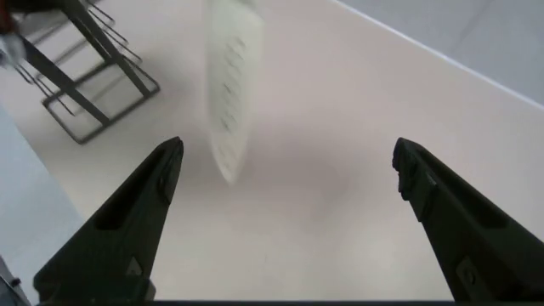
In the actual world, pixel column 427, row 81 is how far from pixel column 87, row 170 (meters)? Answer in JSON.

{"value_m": 0.475}

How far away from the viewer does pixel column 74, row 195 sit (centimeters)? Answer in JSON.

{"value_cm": 34.7}

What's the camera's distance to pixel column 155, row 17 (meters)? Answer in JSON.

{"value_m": 0.454}

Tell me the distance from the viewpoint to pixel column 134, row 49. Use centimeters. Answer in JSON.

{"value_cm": 43.0}

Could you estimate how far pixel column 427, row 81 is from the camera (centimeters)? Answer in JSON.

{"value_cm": 38.7}

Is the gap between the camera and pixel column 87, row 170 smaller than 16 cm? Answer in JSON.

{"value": false}

